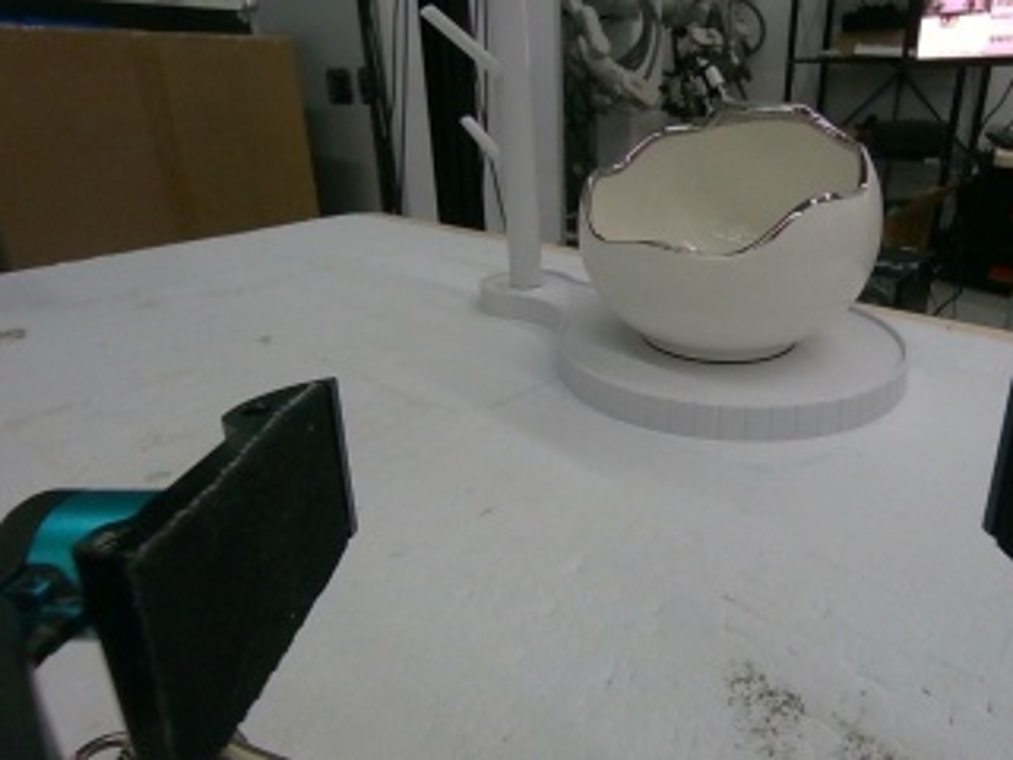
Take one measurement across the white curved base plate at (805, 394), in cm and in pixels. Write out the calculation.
True span ≈ 15.5 cm
Edge pixels: (558, 347), (903, 389)
Span in the image = √((903 − 558)² + (389 − 347)²) = 348 px
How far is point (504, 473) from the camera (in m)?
0.25
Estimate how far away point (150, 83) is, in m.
1.72
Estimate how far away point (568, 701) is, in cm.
16.0
